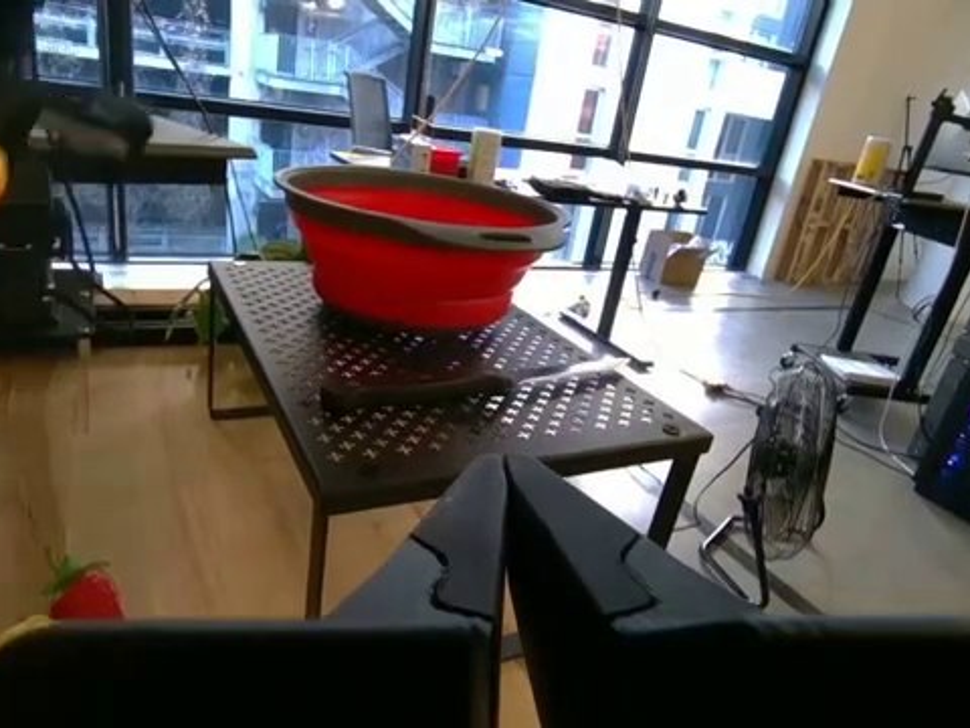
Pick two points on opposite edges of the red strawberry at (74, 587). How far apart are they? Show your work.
True size ≈ 3.6 cm
Endpoints: (47, 589), (116, 586)
Size in the image = √((116 - 47)² + (589 - 586)²) = 69 px
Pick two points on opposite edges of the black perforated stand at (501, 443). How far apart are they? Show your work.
True size ≈ 21.9 cm
Endpoints: (286, 439), (708, 448)
Size in the image = √((708 - 286)² + (448 - 439)²) = 422 px
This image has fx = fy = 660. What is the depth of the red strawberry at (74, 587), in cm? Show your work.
Distance = focal length · true size / size in the image = 660 · 3.6 / 69 = 34.4 cm
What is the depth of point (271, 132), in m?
3.391
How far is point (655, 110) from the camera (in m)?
4.222
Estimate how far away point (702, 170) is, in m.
4.608
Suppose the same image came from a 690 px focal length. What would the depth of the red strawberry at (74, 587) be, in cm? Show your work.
Distance = focal length · true size / size in the image = 690 · 3.6 / 69 = 36.0 cm
